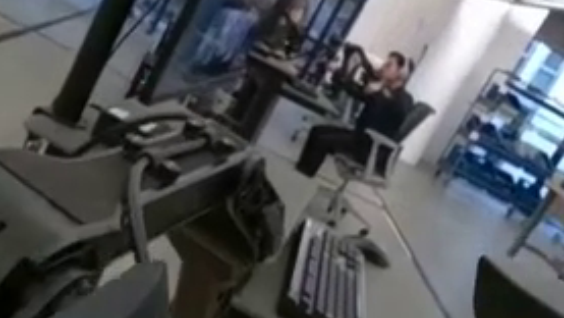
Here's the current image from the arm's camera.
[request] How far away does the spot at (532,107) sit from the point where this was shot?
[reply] 564.3cm.
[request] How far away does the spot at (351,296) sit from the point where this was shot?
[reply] 114.7cm.
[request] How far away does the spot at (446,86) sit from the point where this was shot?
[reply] 579.0cm.
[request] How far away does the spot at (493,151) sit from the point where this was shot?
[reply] 577.0cm.
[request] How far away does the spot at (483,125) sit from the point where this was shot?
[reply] 575.2cm.
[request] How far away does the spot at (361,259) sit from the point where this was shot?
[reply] 136.9cm.
